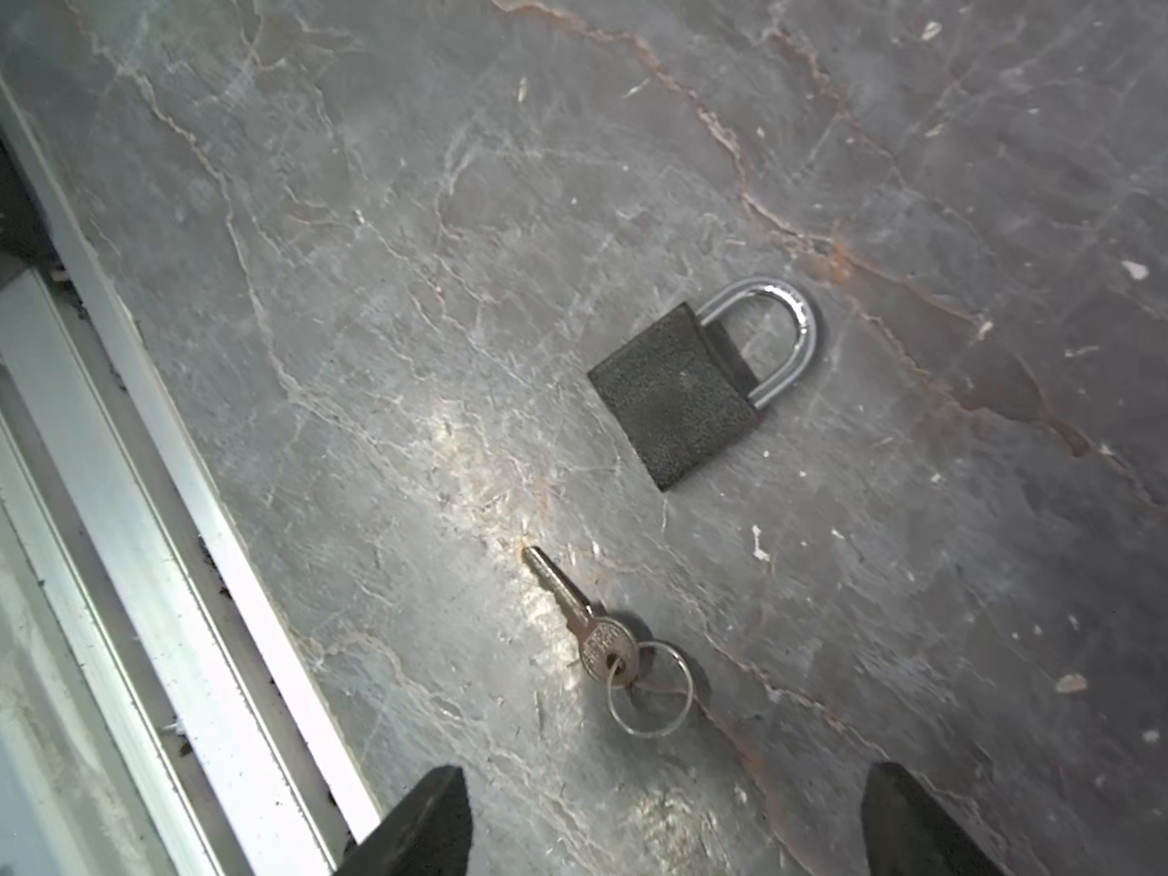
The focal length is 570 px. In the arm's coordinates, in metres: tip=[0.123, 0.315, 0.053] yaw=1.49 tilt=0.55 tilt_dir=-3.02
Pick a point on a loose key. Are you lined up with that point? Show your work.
Loose key: at (585, 626)
Spot straight below the gripper: (682, 720)
Gap right in the image ≈ -0.024 m
Gap up in the image ≈ 0.020 m
Image right, in the arm's axes = (cos(yaw), sin(yaw)) = (cos(1.49), sin(1.49)) = (0.081, 0.997)
Image up, in the arm's axes = (-sin(yaw), cos(yaw)) = (-0.997, 0.081)
Move = gap right × image right + gap up × image up = -0.024 × (0.081, 0.997) + 0.020 × (-0.997, 0.081) = (-0.022, -0.022) m
New position = tip + move = (0.123, 0.315) + (-0.022, -0.022) = (0.101, 0.293) m
Distance to move = √((-0.022)² + (-0.022)²) = 0.031 m
Lined up (within 0.02 m)? 0.031 ≥ 0.02, so no
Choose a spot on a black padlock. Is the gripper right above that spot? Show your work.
Black padlock: at (676, 395)
Spot straight below the gripper: (682, 720)
Gap right in the image ≈ 0.000 m
Gap up in the image ≈ 0.071 m
Image right, in the arm's axes = (cos(yaw), sin(yaw)) = (cos(1.49), sin(1.49)) = (0.081, 0.997)
Image up, in the arm's axes = (-sin(yaw), cos(yaw)) = (-0.997, 0.081)
Move = gap right × image right + gap up × image up = 0.000 × (0.081, 0.997) + 0.071 × (-0.997, 0.081) = (-0.071, 0.006) m
New position = tip + move = (0.123, 0.315) + (-0.071, 0.006) = (0.052, 0.321) m
Distance to move = √((-0.071)² + 0.006²) = 0.071 m
Lined up (within 0.02 m)? 0.071 ≥ 0.02, so no
